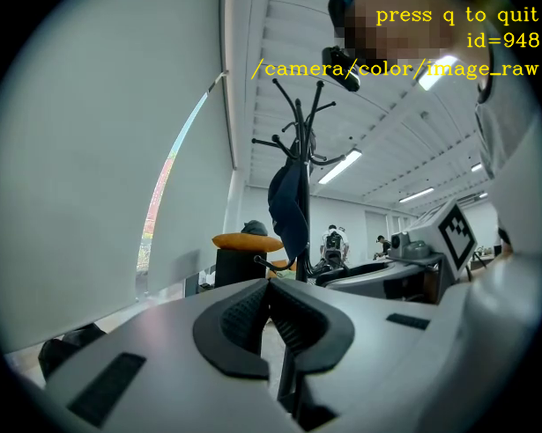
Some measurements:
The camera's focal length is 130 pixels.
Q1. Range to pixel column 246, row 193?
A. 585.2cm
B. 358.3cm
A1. B

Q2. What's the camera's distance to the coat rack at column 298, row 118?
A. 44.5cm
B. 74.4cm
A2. A

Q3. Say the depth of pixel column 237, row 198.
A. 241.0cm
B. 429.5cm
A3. A

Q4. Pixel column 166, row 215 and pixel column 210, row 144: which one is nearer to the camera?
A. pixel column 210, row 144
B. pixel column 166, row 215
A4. B

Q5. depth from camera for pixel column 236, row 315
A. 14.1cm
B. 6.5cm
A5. B

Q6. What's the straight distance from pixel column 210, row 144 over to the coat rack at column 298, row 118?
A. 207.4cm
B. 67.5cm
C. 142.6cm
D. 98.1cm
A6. D

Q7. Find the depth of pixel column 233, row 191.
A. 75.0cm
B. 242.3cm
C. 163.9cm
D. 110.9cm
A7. B

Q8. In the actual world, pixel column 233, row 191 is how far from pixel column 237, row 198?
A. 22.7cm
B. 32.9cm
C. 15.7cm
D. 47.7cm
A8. C

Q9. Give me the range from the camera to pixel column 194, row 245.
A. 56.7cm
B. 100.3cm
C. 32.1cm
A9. B

